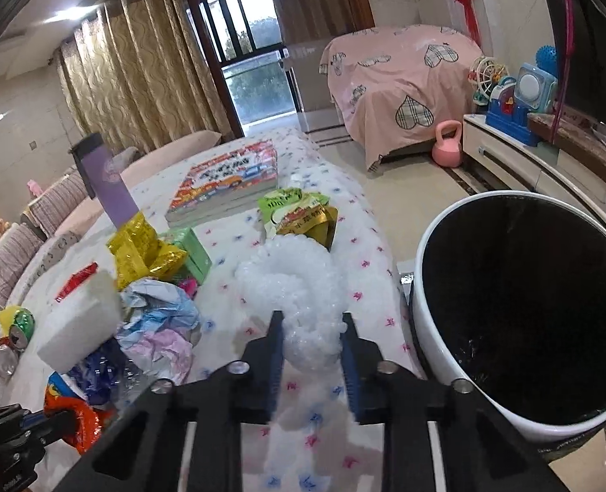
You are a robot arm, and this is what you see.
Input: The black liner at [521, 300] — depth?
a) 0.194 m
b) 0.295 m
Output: a
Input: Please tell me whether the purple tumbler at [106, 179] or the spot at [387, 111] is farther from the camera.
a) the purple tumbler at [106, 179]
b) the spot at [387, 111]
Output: b
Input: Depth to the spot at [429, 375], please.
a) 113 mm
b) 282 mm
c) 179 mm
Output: a
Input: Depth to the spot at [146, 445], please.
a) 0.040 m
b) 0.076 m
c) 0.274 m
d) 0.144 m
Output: a
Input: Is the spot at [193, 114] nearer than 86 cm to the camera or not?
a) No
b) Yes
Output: a
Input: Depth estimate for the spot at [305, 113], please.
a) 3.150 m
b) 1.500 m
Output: a
